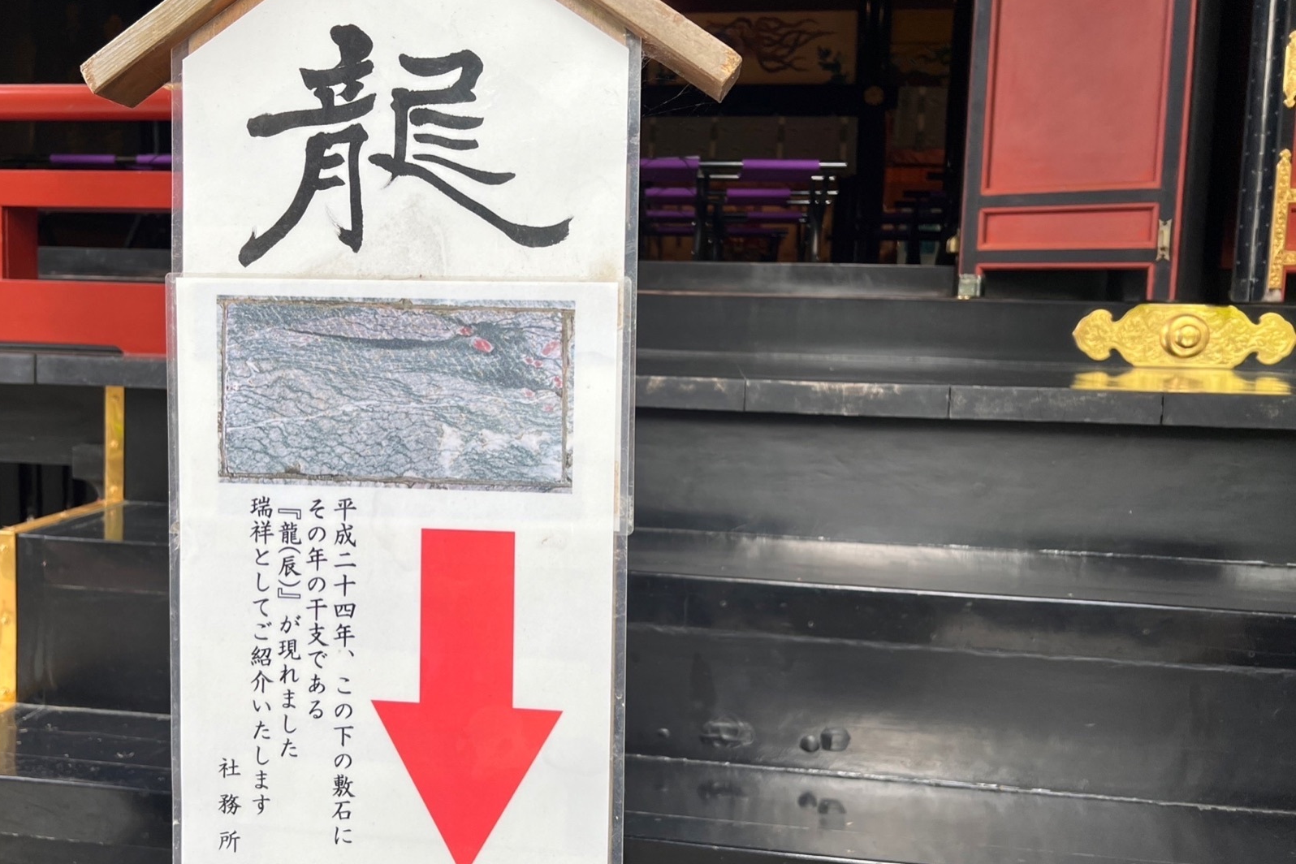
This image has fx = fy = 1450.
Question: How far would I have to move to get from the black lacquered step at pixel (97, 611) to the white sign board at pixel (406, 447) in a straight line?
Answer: roughly 2.3 ft

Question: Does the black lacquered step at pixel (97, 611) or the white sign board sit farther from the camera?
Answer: the black lacquered step

